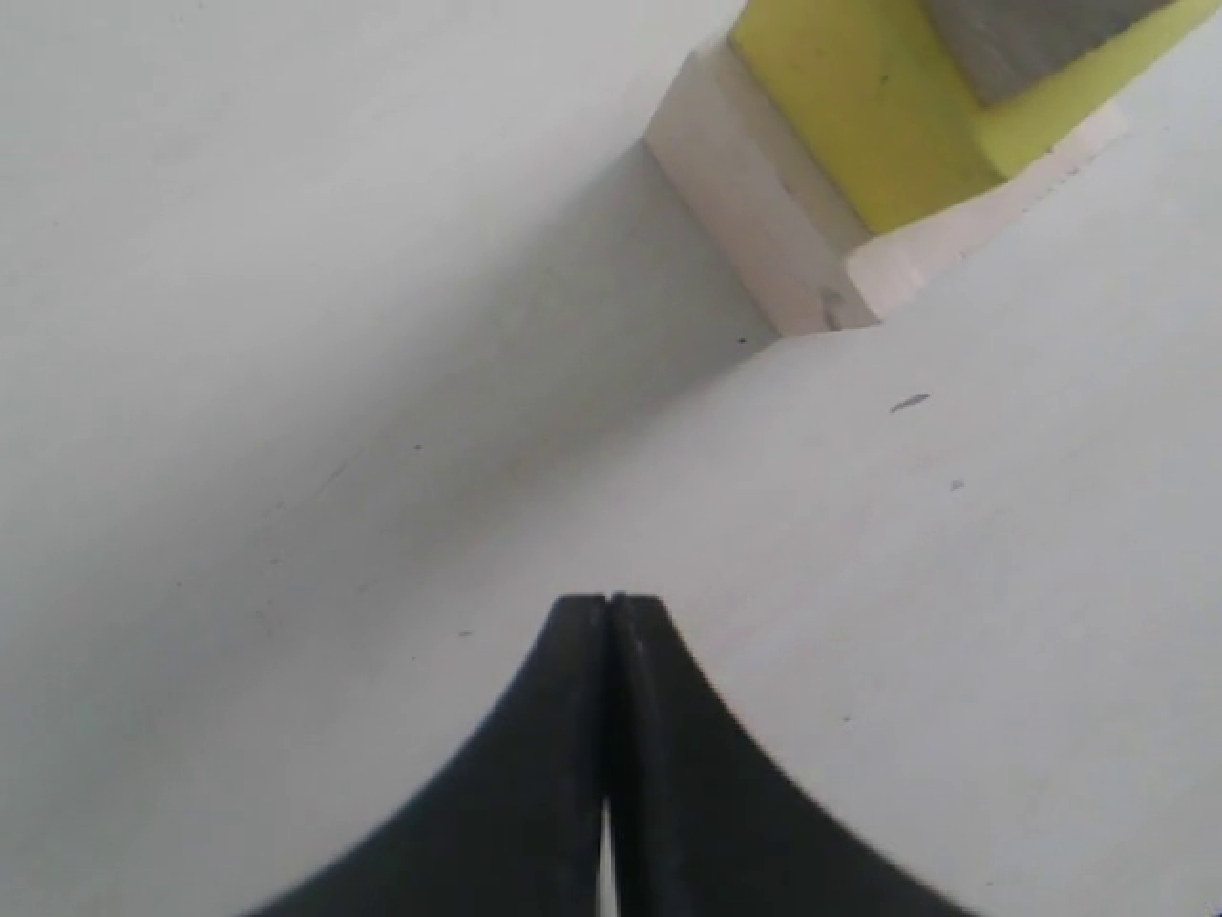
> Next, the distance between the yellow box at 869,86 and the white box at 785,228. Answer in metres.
0.060 m.
